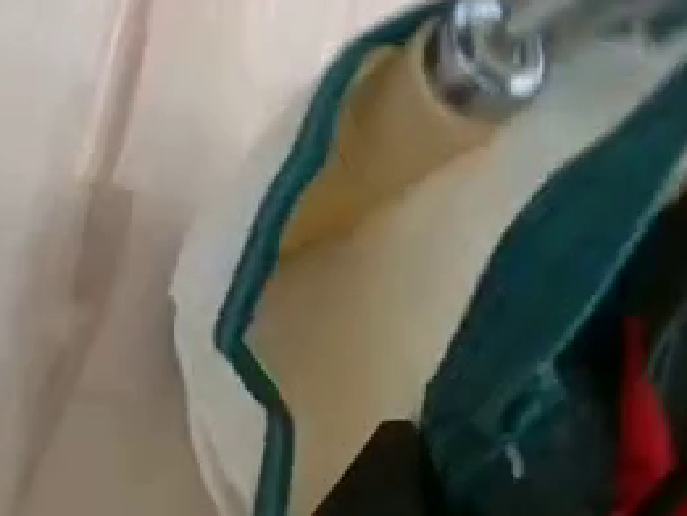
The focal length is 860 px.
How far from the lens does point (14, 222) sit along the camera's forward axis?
0.209 metres

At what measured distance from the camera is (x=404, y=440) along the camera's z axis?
0.095 metres

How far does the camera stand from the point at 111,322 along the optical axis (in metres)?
0.214

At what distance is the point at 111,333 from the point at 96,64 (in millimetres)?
70

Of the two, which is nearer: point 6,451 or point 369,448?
point 369,448

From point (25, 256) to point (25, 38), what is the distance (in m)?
0.056

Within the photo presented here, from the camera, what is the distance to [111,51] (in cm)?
22.8

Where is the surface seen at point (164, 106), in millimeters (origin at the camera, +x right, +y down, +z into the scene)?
(-47, -40, 231)

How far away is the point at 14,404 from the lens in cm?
20.0

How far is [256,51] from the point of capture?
0.809 ft

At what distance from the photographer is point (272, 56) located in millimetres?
249

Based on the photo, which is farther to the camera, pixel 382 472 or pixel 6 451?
pixel 6 451

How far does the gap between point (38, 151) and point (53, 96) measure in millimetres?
15

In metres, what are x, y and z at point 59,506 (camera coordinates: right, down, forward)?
(-0.067, 0.059, 0.199)

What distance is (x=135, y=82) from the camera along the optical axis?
9.03 inches

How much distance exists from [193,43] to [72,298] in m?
0.078

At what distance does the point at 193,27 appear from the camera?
0.786 feet

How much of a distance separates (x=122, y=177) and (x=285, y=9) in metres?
0.072

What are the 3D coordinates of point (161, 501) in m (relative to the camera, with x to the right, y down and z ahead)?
(-0.045, 0.061, 0.210)

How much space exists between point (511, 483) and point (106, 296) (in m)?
0.152
